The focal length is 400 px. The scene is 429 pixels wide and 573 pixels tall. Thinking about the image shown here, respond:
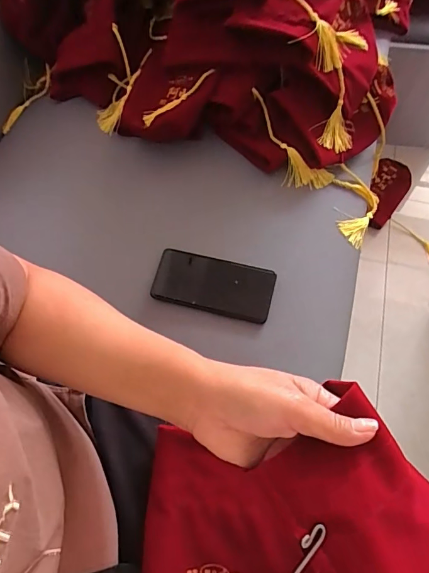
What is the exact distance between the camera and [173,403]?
28.5 cm

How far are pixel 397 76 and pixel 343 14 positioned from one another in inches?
17.49

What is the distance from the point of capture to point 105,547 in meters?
0.324

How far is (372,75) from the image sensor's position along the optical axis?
62.0cm

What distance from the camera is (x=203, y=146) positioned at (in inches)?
25.17

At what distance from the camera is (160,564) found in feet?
1.128

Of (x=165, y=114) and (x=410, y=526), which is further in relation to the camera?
(x=165, y=114)

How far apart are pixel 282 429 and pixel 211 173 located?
465mm

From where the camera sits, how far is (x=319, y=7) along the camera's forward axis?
57.9cm

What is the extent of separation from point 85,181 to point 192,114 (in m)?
0.224

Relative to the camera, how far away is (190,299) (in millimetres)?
535

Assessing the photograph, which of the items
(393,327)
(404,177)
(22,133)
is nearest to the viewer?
(22,133)

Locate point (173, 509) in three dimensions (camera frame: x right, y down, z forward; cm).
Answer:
(-3.6, 19.5, 35.3)

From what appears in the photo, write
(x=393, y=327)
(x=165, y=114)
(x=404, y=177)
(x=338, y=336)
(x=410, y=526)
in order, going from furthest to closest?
(x=404, y=177), (x=393, y=327), (x=165, y=114), (x=338, y=336), (x=410, y=526)

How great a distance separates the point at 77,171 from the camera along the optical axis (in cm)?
70.4

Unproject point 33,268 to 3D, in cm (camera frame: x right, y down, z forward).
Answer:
(-16.2, -1.6, 36.0)

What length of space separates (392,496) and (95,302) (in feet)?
0.847

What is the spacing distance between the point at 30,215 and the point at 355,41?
24.84 inches

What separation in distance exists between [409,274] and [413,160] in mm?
472

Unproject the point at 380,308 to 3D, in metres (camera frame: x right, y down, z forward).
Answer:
(0.399, 0.052, 0.970)

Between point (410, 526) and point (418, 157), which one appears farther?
point (418, 157)

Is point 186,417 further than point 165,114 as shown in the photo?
No

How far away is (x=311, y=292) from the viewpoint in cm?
54.6
